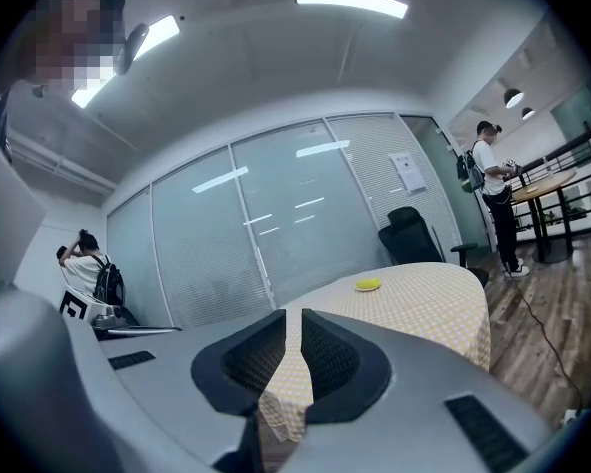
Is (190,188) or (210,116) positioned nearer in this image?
(190,188)

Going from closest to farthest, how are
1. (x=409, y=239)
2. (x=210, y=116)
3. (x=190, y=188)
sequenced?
(x=409, y=239)
(x=190, y=188)
(x=210, y=116)

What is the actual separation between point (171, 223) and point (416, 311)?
6.311ft

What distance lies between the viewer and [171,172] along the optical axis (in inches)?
54.12

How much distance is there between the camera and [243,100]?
1.493 m

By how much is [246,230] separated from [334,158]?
1.102 metres

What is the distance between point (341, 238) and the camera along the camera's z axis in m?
1.280

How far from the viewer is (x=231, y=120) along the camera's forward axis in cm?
145.9

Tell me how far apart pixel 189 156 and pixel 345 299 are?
2042 millimetres

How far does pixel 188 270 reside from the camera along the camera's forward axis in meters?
1.229

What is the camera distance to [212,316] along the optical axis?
3.842 ft

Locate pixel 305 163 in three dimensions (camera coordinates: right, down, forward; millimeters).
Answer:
(99, -708, 1381)

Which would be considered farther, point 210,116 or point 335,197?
point 210,116

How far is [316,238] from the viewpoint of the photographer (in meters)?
1.278

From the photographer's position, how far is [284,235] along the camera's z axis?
50.40 inches

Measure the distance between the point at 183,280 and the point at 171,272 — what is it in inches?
6.76

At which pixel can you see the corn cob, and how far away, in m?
(367,285), 0.705 m

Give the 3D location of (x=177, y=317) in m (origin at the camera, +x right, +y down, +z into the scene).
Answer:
(-1.164, 0.806, 1.160)
